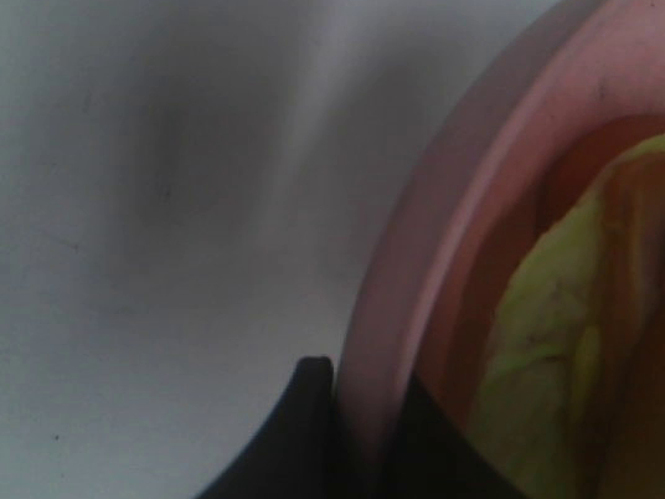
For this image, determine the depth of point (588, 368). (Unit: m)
The camera is 0.120 m from point (588, 368).
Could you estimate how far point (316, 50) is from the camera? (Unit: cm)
21.0 cm, roughly.
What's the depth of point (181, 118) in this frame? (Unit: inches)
Looks like 7.5 in.
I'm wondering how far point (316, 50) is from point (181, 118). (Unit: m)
About 0.053 m apart.
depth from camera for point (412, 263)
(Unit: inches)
About 3.5 in from the camera.
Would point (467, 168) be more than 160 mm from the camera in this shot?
nope
